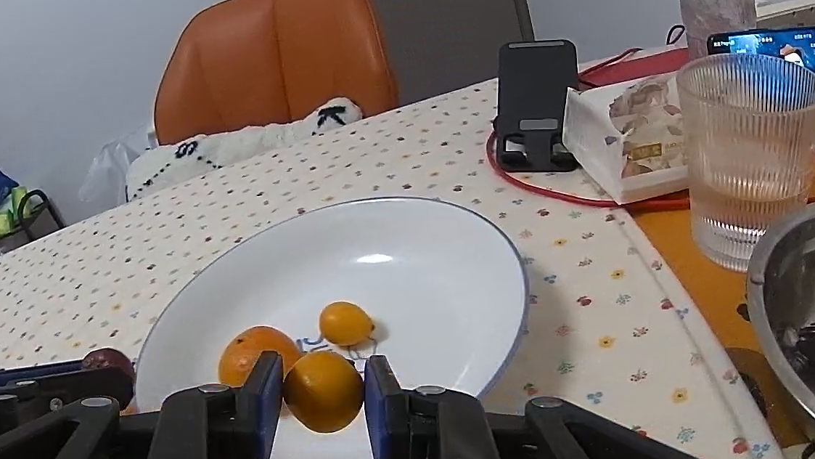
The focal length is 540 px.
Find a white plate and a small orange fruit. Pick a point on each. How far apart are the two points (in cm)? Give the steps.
White plate: at (441, 285), depth ≈ 28.9 cm
Small orange fruit: at (345, 325), depth ≈ 27.8 cm
Offset in the image plane ≈ 5.6 cm
Depth offset = 28.9 - 27.8 = 1.1 cm
Distance = √(offset in the image plane² + depth offset²) = √(5.6² + 1.1²) = 5.7 cm
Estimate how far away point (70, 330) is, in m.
0.412
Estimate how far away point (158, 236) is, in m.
0.509
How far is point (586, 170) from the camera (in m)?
0.340
